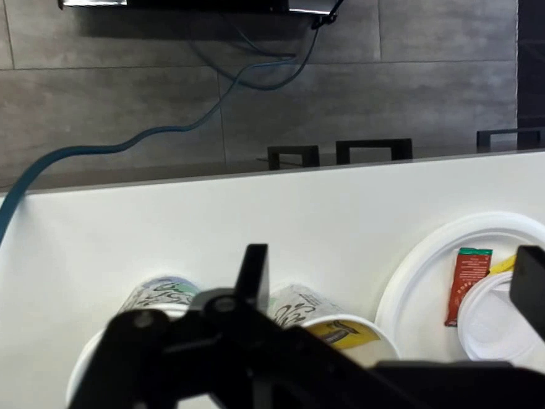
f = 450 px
How far apart, point to point, are the point at <6, 133> and the point at <239, 63>? Measure in centimeters. Round it.

56

How far apart, point to point, are the point at <270, 322> and the point at <361, 249>? Measure in centimeters. Round it.

28

How far apart, point to point, are the point at <376, 119> and the point at <258, 20>? Measure in centimeters. Round it.

39

How far is the point at <270, 322> from where the picture was taken? Measure in centimeters. Round it.

11

